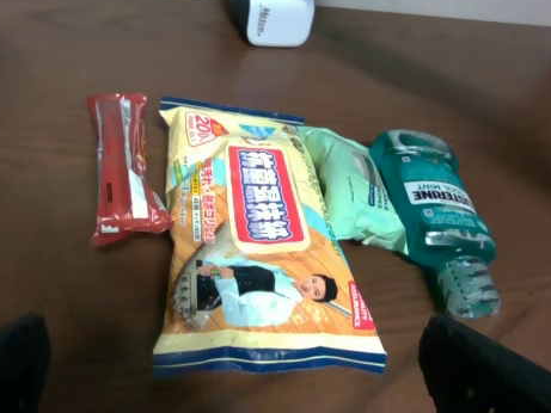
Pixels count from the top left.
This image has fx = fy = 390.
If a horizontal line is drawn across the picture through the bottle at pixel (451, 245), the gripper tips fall below it.
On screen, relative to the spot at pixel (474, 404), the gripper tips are higher.
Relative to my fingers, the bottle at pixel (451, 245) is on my right.
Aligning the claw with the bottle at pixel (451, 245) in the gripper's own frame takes 0.16 m to the right and 0.08 m down.
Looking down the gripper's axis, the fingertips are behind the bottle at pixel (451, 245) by 0.16 m.
